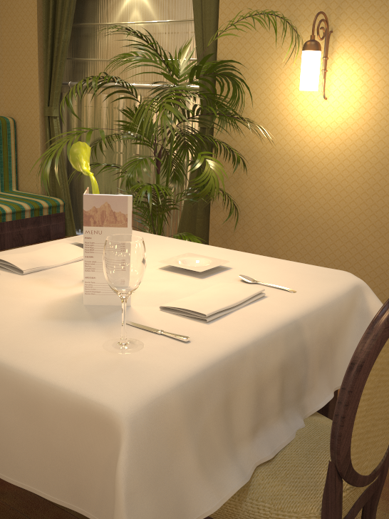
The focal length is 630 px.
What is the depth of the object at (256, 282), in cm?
176.3
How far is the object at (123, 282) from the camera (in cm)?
128.0
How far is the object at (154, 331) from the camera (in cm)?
139.0
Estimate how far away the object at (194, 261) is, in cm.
191.2
